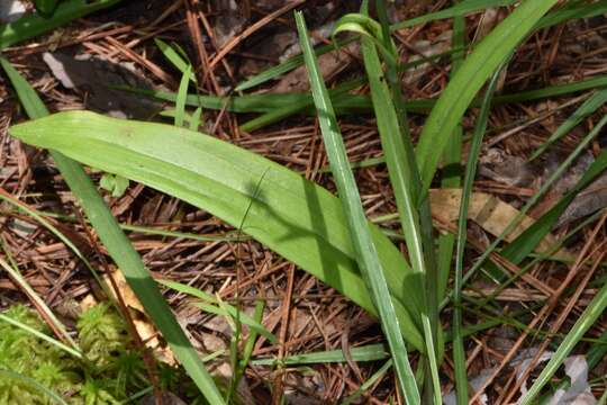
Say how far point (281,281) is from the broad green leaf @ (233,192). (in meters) 0.060 meters
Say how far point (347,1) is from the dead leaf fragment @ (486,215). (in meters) 0.102 meters
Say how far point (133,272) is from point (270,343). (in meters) 0.059 meters
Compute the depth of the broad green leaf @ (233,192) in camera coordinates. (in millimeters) Roughly 341 millimeters.
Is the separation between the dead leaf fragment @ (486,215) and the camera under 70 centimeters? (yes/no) yes
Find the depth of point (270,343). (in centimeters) About 38.1 centimeters.
